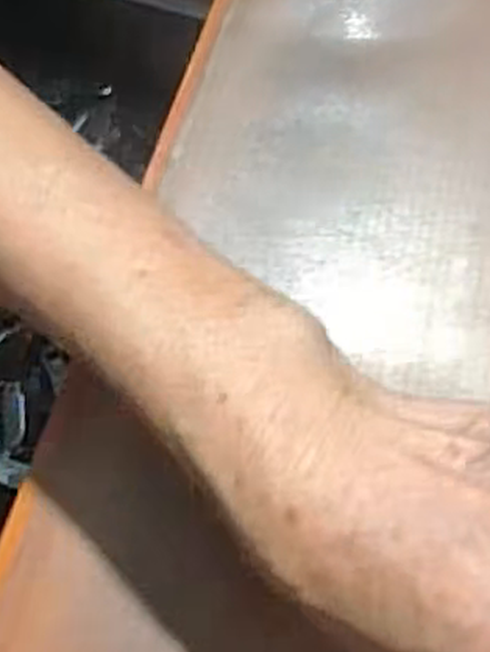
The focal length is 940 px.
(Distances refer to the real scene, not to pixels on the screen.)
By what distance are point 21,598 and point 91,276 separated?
0.13 meters

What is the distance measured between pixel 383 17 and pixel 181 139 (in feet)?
0.36

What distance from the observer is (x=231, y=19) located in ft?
1.39

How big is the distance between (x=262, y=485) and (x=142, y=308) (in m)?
0.06

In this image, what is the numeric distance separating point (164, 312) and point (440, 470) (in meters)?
0.08

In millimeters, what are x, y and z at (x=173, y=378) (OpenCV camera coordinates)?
(-18, 13, 246)

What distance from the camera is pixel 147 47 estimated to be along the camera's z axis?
826 mm

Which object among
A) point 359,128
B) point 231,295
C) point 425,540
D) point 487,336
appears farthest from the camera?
point 359,128

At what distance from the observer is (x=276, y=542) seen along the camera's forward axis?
236mm

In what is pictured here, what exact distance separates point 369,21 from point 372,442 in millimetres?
245

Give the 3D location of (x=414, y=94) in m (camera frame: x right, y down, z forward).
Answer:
(0.076, -0.104, 0.409)

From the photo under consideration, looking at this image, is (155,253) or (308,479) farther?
(155,253)

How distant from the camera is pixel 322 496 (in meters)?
0.23

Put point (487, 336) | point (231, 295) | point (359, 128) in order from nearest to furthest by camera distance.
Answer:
1. point (231, 295)
2. point (487, 336)
3. point (359, 128)

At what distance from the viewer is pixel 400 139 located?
40.0 centimetres

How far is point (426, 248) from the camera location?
0.38 meters

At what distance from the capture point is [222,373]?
0.803 feet

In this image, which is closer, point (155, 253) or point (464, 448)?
point (464, 448)

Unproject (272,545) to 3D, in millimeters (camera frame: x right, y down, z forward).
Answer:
(7, 53, 237)

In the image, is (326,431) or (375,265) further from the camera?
(375,265)

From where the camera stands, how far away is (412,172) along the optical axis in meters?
0.39

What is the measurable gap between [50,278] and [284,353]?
2.63 inches

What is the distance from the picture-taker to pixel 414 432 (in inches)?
9.50
